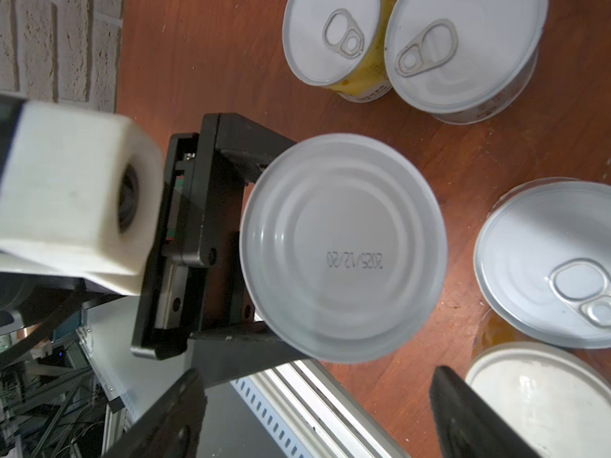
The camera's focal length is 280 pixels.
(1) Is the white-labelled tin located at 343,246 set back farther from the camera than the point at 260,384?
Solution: Nope
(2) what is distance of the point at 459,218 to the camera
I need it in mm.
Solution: 207 mm
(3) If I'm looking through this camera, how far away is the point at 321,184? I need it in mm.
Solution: 99 mm
